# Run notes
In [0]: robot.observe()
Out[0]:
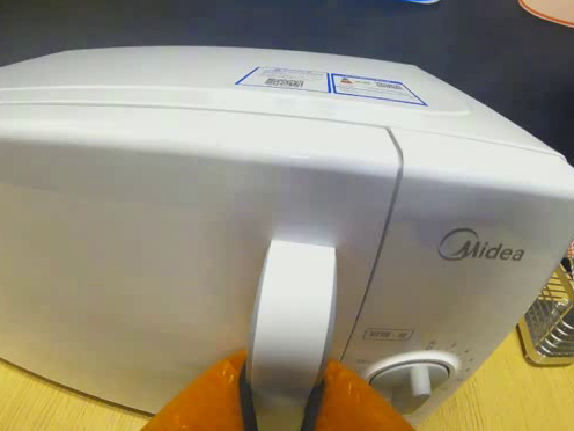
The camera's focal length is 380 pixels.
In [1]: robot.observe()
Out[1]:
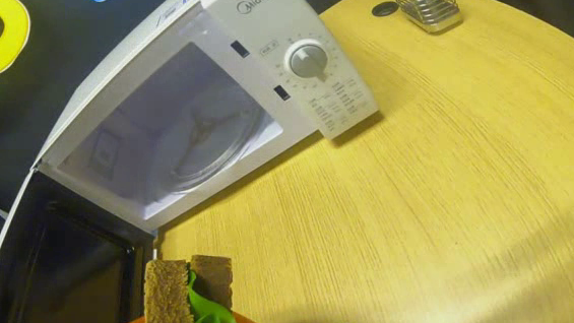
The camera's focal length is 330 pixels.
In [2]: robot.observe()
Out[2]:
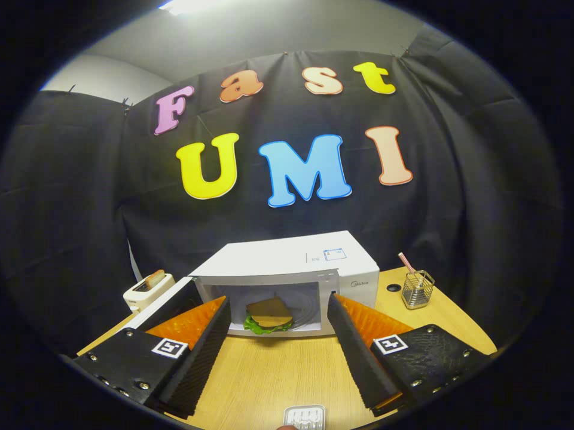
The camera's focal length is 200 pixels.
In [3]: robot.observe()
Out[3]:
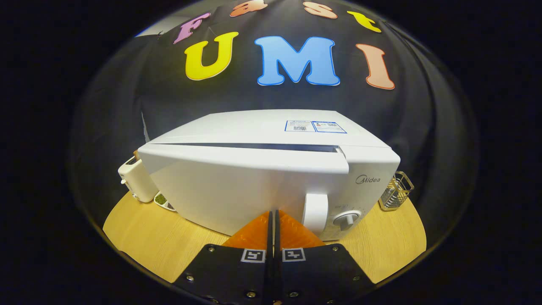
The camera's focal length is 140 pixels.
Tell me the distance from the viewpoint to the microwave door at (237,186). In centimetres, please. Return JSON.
{"value_cm": 13.7}
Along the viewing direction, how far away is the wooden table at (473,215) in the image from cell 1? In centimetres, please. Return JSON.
{"value_cm": 27.7}
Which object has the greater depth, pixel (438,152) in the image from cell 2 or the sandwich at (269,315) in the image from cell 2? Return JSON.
{"value": "pixel (438,152) in the image from cell 2"}
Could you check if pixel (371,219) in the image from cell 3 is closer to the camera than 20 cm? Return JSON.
{"value": false}
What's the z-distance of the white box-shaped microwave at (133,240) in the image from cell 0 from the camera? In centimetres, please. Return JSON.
{"value_cm": 11.6}
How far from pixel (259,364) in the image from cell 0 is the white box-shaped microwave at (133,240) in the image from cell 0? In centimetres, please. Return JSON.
{"value_cm": 5.9}
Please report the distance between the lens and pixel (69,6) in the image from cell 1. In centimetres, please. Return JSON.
{"value_cm": 55.9}
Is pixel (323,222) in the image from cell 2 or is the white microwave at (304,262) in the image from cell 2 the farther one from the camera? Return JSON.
{"value": "pixel (323,222) in the image from cell 2"}
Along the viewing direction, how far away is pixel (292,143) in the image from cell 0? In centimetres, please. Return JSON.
{"value_cm": 9.7}
